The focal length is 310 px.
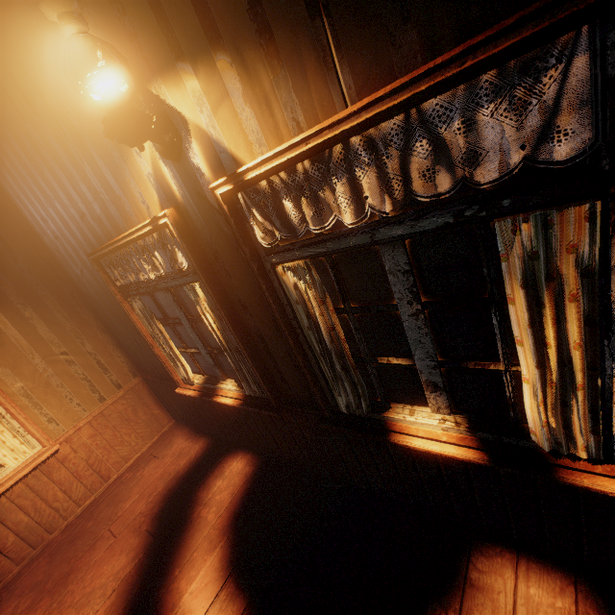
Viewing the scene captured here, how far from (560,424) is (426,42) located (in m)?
1.45

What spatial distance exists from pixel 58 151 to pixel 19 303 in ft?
6.38

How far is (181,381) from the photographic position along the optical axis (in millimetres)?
3346

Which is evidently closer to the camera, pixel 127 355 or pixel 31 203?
pixel 31 203

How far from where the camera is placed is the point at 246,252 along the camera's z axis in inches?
64.6

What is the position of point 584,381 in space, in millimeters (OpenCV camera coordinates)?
(1000, 265, 1109)

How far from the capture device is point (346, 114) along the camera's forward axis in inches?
40.1

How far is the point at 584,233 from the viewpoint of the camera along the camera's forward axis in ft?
2.91

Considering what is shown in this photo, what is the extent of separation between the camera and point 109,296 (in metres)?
3.30

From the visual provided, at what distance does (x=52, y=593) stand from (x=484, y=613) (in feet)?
11.6

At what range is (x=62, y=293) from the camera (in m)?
3.58

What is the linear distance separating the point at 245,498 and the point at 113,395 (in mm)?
2262

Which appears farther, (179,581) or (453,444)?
(179,581)

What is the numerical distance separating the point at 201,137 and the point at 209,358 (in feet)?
6.18

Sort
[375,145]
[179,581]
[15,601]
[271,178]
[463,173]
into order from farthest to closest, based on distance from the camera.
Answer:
[15,601]
[179,581]
[271,178]
[375,145]
[463,173]

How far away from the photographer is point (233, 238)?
5.81 ft

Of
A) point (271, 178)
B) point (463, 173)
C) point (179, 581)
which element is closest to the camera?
point (463, 173)

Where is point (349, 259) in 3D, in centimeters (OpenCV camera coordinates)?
(154, -175, 1132)

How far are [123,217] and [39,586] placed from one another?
3.51 metres

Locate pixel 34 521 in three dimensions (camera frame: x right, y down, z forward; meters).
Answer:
(-2.88, 2.25, 3.24)

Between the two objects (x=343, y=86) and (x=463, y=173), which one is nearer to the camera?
(x=463, y=173)

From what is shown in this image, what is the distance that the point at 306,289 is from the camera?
63.2 inches

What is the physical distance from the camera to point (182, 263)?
206 centimetres
